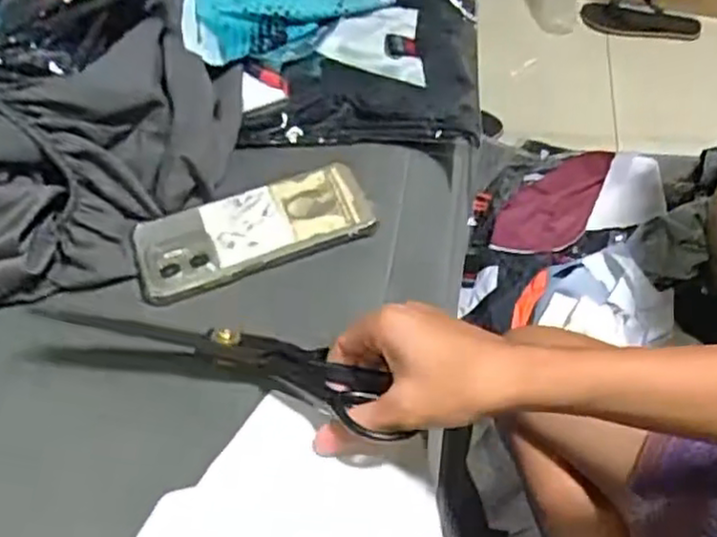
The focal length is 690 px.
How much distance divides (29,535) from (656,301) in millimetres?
761

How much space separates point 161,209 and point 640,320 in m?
0.611

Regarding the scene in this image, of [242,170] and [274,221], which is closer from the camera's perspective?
[274,221]

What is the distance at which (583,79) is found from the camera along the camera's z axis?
1.394 m

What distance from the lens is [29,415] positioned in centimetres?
44.9

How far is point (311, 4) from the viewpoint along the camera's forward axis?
691mm

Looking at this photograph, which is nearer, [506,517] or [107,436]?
[107,436]

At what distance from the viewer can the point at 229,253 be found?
0.511 meters

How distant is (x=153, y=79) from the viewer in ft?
1.799

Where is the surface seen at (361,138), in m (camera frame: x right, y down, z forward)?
(0.006, -0.106, 0.595)

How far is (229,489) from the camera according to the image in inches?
15.20

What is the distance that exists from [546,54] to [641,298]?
690 millimetres

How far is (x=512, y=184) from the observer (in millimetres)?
1096

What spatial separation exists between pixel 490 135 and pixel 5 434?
95.7 centimetres

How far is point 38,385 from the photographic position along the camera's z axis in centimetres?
46.6

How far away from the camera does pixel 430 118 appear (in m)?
0.586

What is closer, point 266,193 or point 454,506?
point 266,193

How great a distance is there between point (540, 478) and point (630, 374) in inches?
11.29

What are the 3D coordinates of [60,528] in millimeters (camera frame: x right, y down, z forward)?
(-153, 139, 387)

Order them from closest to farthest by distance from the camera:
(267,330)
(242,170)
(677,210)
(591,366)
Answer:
(591,366), (267,330), (242,170), (677,210)

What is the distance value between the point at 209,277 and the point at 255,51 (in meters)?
0.243

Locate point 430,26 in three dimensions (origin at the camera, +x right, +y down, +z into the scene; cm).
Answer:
(7.4, -23.4, 69.5)

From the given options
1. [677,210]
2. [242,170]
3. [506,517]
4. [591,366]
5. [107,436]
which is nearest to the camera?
[591,366]
